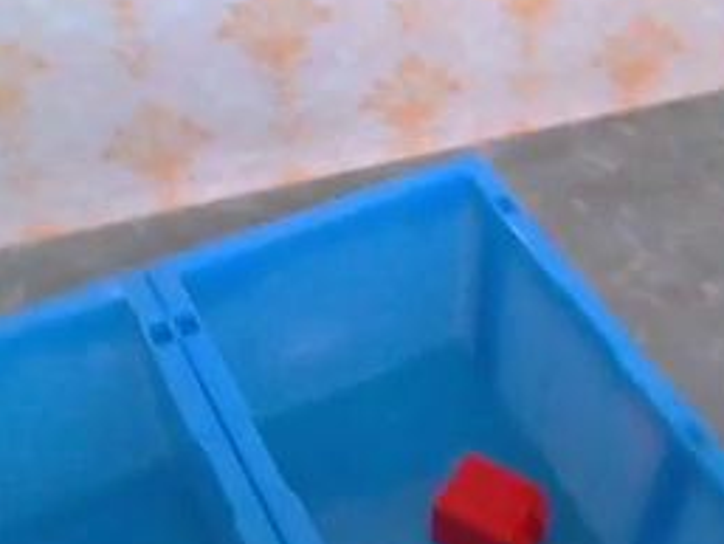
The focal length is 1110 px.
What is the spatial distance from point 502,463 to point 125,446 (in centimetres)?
17.0

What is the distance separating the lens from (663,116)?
0.681 m

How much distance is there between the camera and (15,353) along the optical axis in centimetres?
44.6

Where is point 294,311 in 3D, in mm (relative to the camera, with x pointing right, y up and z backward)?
(-29, -18, -492)

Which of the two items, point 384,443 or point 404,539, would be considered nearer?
point 404,539

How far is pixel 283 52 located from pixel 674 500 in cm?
32.6

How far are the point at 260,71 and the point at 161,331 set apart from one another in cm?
21.7

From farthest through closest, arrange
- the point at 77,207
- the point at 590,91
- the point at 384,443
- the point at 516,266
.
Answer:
1. the point at 590,91
2. the point at 77,207
3. the point at 384,443
4. the point at 516,266

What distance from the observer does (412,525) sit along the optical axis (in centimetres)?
48.8

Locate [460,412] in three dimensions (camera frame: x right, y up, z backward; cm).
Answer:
(4.8, -6.8, -52.9)

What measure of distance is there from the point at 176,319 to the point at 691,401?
25.6 centimetres

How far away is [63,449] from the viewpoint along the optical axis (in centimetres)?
48.6

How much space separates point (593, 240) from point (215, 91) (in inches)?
8.63

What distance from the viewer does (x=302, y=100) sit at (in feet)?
2.060

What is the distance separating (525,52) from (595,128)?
0.228 feet

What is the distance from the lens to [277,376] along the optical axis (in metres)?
0.511

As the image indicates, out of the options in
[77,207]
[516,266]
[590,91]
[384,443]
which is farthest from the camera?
[590,91]

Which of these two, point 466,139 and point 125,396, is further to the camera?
point 466,139

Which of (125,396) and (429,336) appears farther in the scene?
(429,336)

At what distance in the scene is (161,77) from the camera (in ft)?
1.954

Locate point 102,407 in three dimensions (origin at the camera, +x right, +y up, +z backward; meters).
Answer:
(-0.109, -0.058, -0.480)

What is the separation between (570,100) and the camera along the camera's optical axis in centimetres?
67.9

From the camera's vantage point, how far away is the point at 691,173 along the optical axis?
645 mm
